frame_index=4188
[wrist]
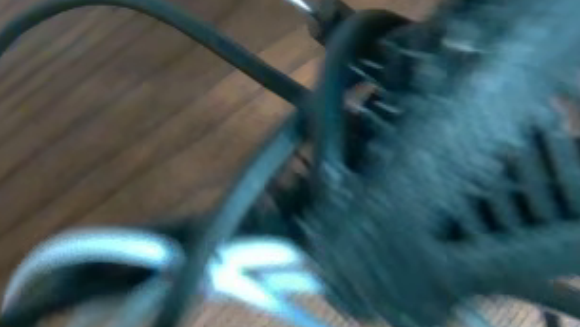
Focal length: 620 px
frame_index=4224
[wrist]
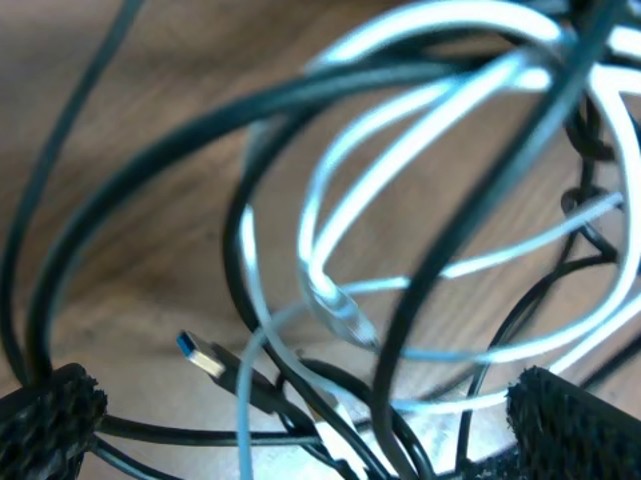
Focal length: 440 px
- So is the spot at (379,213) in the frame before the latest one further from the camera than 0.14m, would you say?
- No
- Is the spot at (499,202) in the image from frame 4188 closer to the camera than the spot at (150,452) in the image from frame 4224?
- Yes
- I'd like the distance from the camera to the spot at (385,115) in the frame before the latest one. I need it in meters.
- 0.087m
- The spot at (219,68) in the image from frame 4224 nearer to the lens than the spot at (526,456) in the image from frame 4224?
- No
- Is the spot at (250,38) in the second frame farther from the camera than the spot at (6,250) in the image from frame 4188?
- Yes
